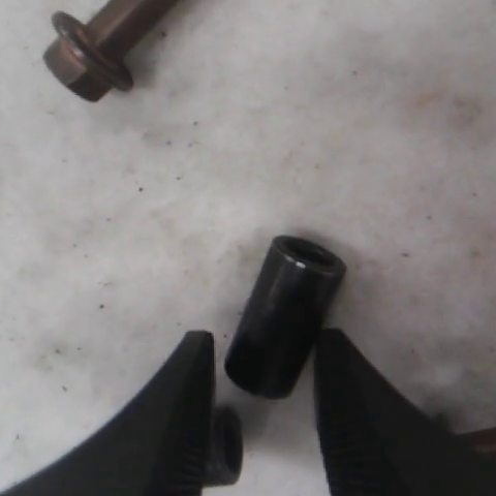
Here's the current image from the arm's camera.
<question>Sanity check: how long is the black sleeve at (285, 315) really? Tell me briefly.</question>
<answer>It comes to about 3.6 cm.</answer>
<question>Tell me if the black sleeve at (285, 315) would slide into a 4 cm opening without touching the sides.</question>
<answer>yes</answer>
<question>I want to know how far the black sleeve at (285, 315) is from the camera. Tell me briefly.</question>
<answer>10.8 cm from the camera.</answer>
